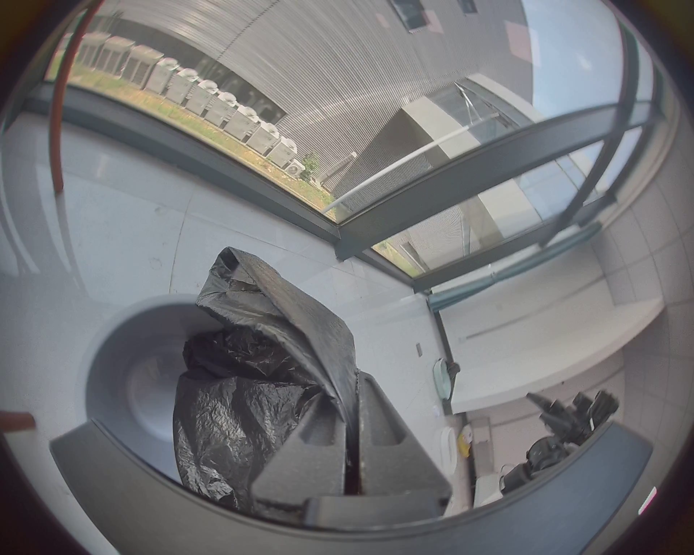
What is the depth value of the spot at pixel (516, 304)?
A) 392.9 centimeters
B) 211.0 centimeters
B
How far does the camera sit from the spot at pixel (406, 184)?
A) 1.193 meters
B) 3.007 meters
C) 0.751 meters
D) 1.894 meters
C
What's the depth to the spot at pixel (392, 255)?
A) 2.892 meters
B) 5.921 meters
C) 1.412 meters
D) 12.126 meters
C
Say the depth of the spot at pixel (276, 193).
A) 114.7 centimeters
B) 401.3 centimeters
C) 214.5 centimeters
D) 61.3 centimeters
D
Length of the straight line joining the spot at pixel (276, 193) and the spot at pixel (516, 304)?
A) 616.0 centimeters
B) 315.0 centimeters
B
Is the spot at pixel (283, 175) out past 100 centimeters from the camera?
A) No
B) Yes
A
